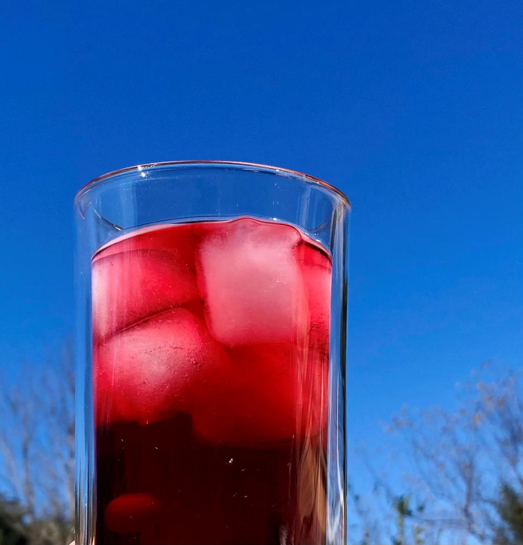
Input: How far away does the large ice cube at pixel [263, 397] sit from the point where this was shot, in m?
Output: about 0.293 m
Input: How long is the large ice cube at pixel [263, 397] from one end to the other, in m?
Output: about 0.037 m
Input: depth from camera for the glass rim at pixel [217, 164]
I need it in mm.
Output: about 304 mm
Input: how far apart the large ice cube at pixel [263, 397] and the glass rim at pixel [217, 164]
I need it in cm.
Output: about 6.3 cm
